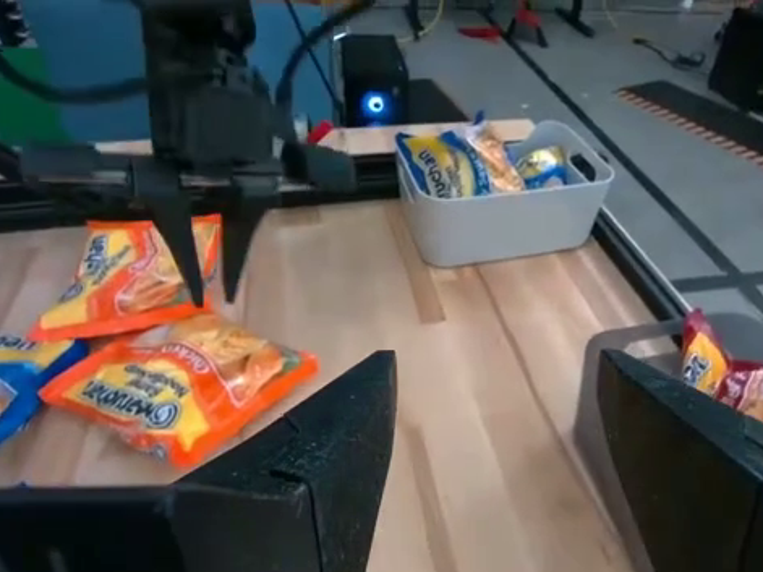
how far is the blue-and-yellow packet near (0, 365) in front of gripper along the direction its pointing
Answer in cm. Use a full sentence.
Ignoring sideways offset, the blue-and-yellow packet near (0, 365) is ahead of the fingertips along the gripper's pointing direction by 21.4 cm.

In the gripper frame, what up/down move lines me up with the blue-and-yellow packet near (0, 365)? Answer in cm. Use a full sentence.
The gripper's vertical error to the blue-and-yellow packet near (0, 365), expressed in its own frame, is 11.4 cm down.

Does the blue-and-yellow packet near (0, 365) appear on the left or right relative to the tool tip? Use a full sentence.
The blue-and-yellow packet near (0, 365) is positioned to the gripper's left.

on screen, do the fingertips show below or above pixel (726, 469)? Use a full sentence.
In the frame, the fingertips are above pixel (726, 469).

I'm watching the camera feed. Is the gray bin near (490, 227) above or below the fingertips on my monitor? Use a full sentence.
In the picture, the gray bin near (490, 227) is above the fingertips.

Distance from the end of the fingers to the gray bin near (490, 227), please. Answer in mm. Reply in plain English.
Straight-line range from the fingertips to the gray bin near (490, 227): 381 mm.

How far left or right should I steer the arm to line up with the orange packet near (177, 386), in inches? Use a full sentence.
The side offset from the fingertips to the orange packet near (177, 386) works out to 7.6 in left.

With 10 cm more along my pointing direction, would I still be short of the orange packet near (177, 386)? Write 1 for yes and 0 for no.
1

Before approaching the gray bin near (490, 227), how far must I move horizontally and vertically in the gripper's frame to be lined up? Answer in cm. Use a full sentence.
In the gripper frame, pointing the fingers straight at the gray bin near (490, 227) calls for a shift of 1.5 cm right and 6.0 cm down.

